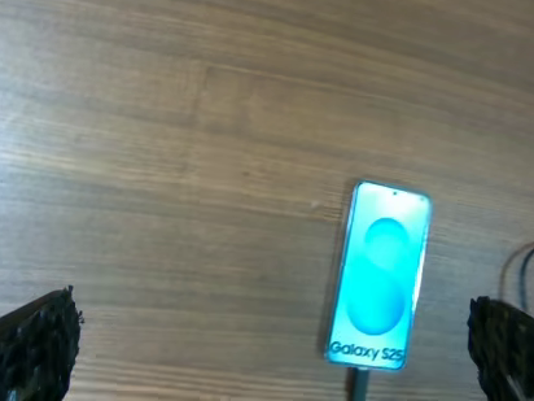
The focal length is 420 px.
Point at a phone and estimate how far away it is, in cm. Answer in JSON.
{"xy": [390, 212], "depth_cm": 34.8}
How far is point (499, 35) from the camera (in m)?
0.405
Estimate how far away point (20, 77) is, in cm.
28.9
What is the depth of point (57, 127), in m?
0.293
